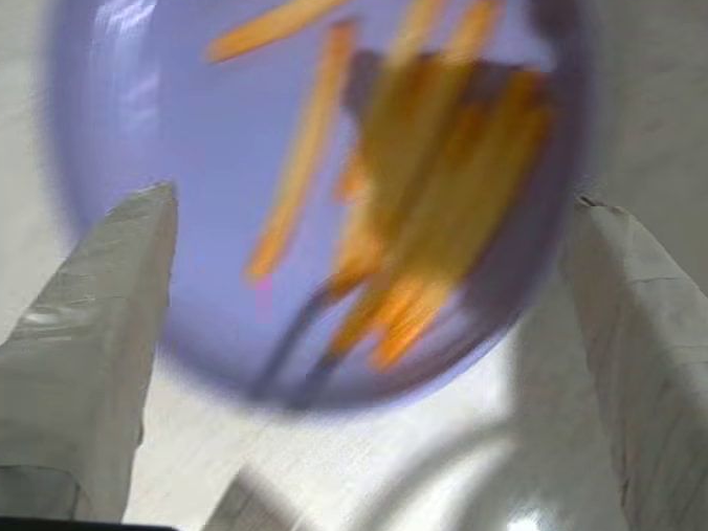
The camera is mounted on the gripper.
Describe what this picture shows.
A blurry view from above shows a round purple dish holding long orange-yellow sticks that look like fries, with a wrapped gripper finger on each side and a pale surface below.
How far is the plate @ (180, 134) from where the picture was taken? (in inches)
9.1 inches
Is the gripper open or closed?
The gripper is open, with its two fingers spread apart.
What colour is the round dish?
The round dish is a light purple.
Identify the one closer to the camera: the spot at pixel (609, 93) or the spot at pixel (197, 63).
the spot at pixel (609, 93)
From this vantage point, how far off is the spot at pixel (145, 129)? (in inches)
9.2 inches
